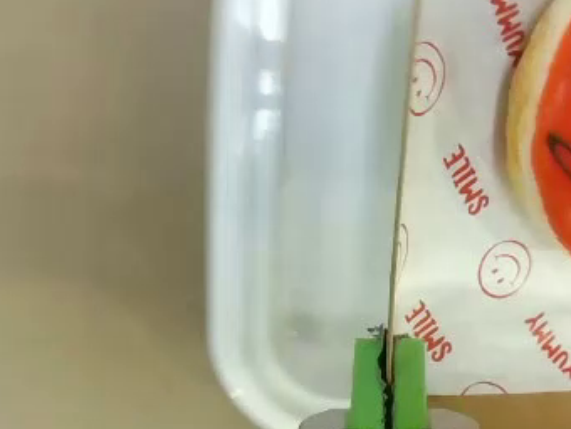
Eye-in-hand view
Which is nearer to us in this shot, the point at column 93, row 243 or the point at column 225, row 5? The point at column 225, row 5
So how far away from us is the point at column 217, row 7 in this picture? 7.8 in
What's the depth to the point at column 558, row 308? 7.3 in
